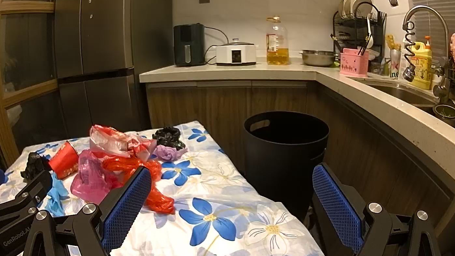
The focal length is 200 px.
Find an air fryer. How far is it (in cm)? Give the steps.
Pixel: (189, 44)
Opposite edges: (173, 45), (205, 44)
Size in the image = sqrt((205 - 173)^2 + (45 - 44)^2) = 32 px
Real size: about 22.3 cm
Depth = focal length * real size / size in the image = 200 * 22.3 / 32 = 139.4 cm
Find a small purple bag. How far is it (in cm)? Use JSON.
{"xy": [169, 153], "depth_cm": 46.2}
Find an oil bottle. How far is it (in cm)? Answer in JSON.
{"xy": [278, 41], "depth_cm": 125.8}
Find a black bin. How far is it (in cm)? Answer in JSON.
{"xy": [285, 152], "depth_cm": 39.8}
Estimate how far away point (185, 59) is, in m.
1.28
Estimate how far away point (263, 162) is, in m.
0.43
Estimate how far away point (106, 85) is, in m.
0.96
